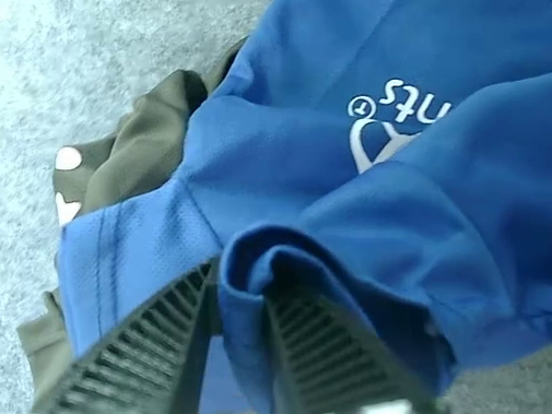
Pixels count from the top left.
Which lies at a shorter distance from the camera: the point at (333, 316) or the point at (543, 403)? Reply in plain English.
That would be the point at (333, 316).
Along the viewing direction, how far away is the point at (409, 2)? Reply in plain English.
Roughly 20.4 cm.
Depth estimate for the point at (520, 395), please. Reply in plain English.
23.1 cm or so.
